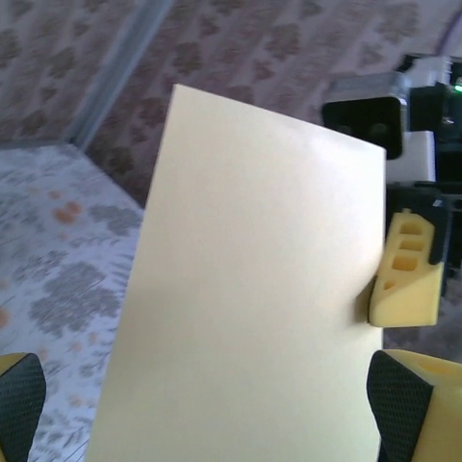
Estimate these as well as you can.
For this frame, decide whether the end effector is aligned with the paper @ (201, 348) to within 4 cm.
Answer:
Yes.
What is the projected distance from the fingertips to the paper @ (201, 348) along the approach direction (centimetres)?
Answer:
Still 3.6 cm.
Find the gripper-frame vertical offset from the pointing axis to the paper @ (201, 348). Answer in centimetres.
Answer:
Shift 2.7 cm down.
